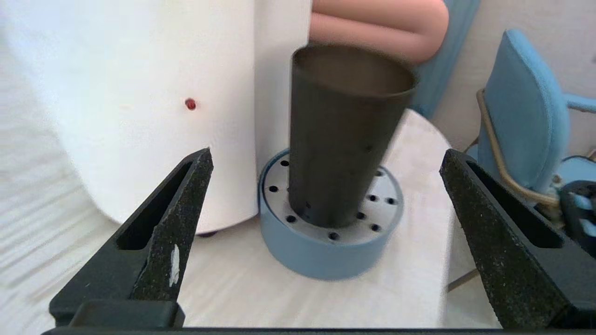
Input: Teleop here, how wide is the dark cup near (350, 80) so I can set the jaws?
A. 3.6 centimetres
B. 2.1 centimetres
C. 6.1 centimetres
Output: C
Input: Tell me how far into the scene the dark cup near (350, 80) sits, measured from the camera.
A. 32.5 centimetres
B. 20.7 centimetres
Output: B
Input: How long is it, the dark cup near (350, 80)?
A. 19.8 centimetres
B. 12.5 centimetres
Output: B
